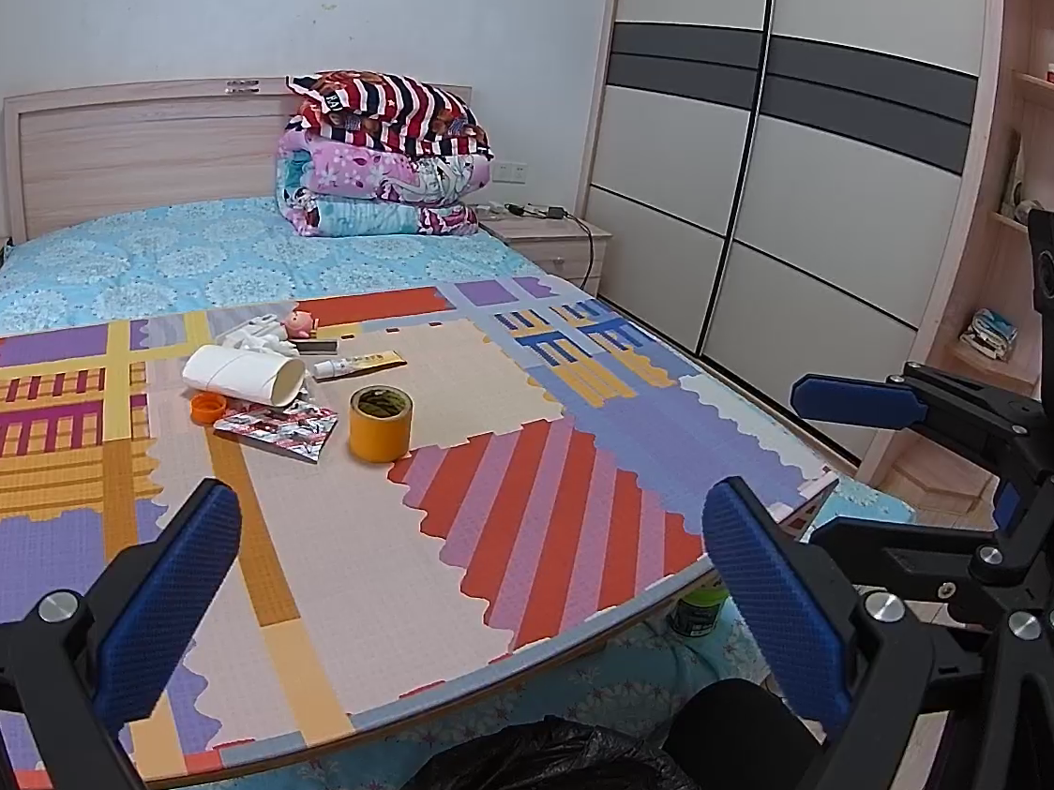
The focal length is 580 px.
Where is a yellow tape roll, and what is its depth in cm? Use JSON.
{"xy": [381, 424], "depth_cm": 41.0}
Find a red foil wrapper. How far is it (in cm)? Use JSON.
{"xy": [278, 428], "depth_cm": 42.7}
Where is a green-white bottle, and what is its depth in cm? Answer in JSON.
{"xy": [700, 609], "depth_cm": 56.6}
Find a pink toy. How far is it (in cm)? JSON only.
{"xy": [303, 323], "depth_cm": 56.1}
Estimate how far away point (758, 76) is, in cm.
174.6
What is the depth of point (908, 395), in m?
0.173
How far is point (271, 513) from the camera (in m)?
0.359
